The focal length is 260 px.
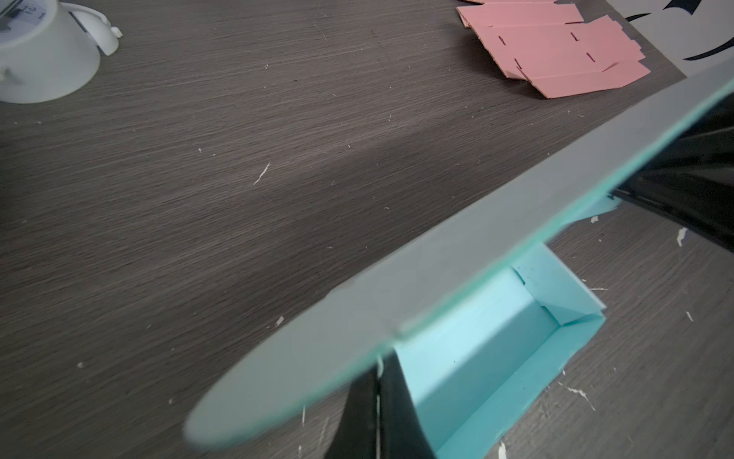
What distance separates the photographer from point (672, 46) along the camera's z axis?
467 mm

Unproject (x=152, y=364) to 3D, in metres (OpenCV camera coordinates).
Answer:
(-0.142, 0.086, 0.162)

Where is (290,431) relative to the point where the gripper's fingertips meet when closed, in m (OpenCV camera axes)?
(-0.054, 0.075, 0.068)

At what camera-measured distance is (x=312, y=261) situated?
0.669 ft

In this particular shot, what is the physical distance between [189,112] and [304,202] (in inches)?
5.34

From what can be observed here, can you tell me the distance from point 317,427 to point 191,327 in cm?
15.9

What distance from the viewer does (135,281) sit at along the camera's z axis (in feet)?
0.582

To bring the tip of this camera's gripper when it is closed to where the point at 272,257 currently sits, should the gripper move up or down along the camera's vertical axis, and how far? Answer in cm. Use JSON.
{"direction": "up", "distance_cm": 2.3}

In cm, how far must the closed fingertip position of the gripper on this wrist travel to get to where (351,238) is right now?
12.9

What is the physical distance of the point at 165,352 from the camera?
0.166 meters

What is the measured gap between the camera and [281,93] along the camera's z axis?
0.859ft

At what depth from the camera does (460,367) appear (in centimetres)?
19.0

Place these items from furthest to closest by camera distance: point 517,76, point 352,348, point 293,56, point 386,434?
point 517,76, point 293,56, point 352,348, point 386,434

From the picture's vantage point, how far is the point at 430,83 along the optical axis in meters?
0.306

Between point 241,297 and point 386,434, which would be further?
point 241,297

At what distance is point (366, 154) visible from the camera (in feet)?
0.824

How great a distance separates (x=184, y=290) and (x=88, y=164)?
0.418 feet

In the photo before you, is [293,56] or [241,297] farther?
[293,56]

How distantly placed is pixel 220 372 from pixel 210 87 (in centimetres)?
23.6

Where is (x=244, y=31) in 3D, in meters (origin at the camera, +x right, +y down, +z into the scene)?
(-0.147, -0.195, 0.286)

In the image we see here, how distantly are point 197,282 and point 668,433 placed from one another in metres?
0.377

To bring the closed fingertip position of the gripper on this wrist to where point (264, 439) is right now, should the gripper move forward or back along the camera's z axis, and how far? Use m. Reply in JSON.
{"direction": "forward", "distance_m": 0.064}

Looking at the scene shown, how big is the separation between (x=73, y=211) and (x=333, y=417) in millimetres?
248

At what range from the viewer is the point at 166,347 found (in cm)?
16.7

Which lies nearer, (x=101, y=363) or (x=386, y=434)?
(x=386, y=434)

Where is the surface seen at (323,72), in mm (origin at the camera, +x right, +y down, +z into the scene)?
(-58, -151, 283)

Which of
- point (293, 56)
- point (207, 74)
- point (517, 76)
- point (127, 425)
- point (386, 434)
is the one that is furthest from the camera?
point (517, 76)
